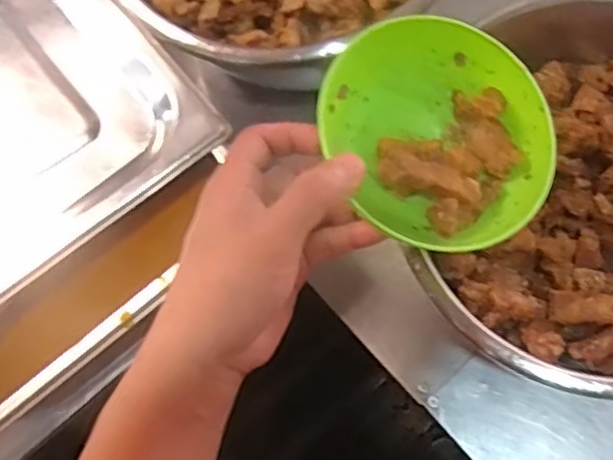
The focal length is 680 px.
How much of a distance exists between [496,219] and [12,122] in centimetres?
33.3

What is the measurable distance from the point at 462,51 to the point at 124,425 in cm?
27.2

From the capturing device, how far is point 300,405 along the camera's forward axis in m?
0.975

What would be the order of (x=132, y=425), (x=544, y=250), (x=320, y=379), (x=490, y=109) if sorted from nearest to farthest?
(x=132, y=425), (x=490, y=109), (x=544, y=250), (x=320, y=379)

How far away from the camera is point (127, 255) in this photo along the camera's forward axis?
0.530 metres

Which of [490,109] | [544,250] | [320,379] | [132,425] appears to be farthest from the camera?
[320,379]

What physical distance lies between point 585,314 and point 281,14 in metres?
0.295

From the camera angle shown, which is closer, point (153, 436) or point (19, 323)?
point (153, 436)

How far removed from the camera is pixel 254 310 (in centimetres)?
32.8

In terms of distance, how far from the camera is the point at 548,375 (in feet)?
1.253

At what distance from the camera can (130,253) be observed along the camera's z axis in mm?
530

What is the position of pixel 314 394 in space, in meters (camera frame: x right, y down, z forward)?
(0.017, 0.236, 0.980)

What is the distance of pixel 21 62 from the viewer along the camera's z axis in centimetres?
51.2

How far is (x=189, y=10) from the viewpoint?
1.696ft

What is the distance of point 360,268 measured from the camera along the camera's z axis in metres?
0.523

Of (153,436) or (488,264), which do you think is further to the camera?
(488,264)

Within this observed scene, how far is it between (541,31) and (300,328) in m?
0.552

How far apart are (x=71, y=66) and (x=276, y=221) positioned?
0.279 m

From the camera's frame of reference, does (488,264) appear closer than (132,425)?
No

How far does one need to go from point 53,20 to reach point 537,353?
0.418m

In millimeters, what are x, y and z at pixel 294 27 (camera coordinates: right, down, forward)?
(-6, -143, 486)

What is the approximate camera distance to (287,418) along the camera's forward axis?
972 millimetres

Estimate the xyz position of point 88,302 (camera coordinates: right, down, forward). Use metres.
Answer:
(-0.156, 0.054, 0.534)
